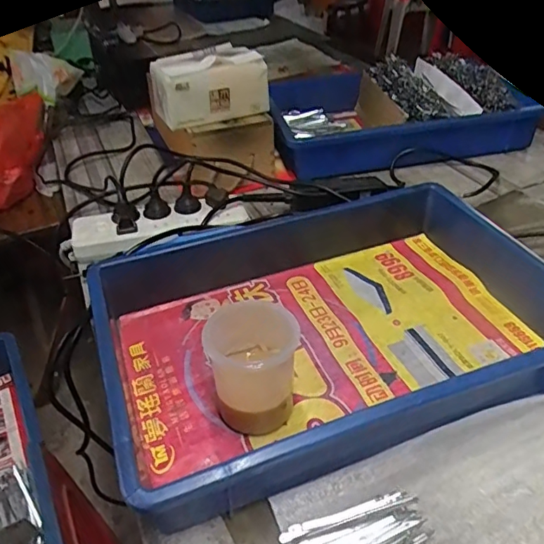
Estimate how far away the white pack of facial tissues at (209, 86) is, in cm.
75.5
